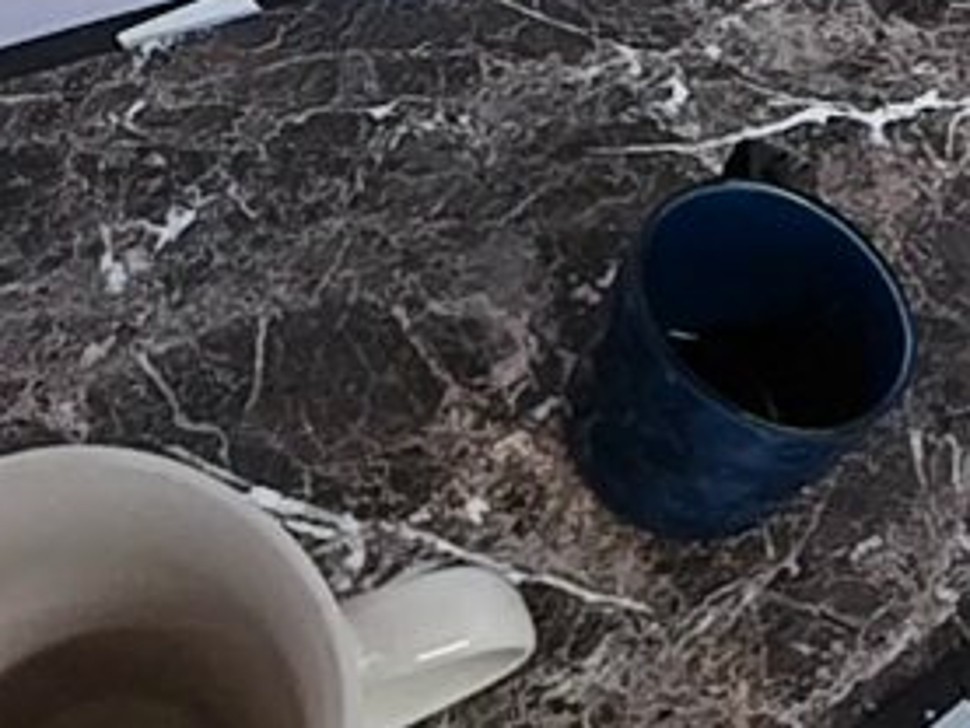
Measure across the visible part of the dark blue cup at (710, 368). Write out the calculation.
True size: about 11.3 cm
Edges: (590, 482), (855, 232)
Size in the image = sqrt((855 - 590)^2 + (482 - 232)^2) = 364 px
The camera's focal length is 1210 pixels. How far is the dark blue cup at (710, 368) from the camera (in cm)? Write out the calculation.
Depth = focal length * true size / size in the image = 1210 * 11.3 / 364 = 37.6 cm
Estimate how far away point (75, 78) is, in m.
0.423
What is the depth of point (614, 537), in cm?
37.8
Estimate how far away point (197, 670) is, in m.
0.268
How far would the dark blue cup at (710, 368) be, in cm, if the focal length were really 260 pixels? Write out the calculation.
Depth = focal length * true size / size in the image = 260 * 11.3 / 364 = 8.1 cm
